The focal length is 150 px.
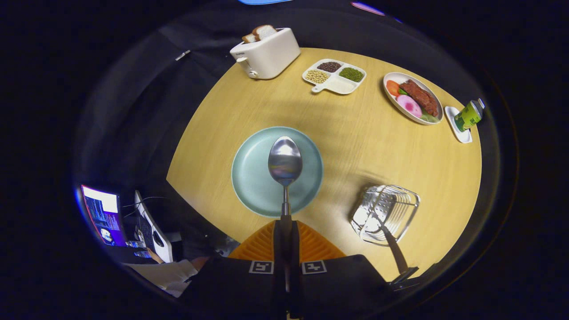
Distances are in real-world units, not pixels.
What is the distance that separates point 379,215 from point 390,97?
31.2 centimetres

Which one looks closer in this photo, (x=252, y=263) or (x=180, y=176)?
(x=252, y=263)

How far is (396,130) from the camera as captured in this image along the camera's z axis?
0.839 ft

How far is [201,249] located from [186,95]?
1.12 m

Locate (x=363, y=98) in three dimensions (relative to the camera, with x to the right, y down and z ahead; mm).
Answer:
(191, -194, 295)

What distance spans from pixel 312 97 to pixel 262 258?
1.251 feet

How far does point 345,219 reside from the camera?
25.3 centimetres

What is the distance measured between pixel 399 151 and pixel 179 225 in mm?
1170

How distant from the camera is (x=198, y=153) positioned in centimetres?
39.5

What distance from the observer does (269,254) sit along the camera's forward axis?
79mm

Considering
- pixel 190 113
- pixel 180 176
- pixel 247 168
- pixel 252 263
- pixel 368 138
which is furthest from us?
pixel 190 113

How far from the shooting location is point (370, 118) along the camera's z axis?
28.0 cm

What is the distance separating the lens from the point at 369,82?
0.30 metres

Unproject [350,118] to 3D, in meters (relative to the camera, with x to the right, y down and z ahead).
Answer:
(0.142, -0.122, 0.292)

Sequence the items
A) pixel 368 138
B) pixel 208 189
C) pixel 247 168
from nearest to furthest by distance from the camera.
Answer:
pixel 368 138 → pixel 247 168 → pixel 208 189

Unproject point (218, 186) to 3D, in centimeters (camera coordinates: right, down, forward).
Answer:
(-18.5, 6.1, 35.0)

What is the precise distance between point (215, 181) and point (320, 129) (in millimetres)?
302

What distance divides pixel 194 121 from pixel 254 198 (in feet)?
1.35

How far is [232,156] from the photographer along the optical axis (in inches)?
13.91

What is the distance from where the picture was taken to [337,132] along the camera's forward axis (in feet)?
0.96

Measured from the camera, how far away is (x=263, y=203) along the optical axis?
0.30m

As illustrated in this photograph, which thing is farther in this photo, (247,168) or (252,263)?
(247,168)

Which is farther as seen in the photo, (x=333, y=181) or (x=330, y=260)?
(x=333, y=181)
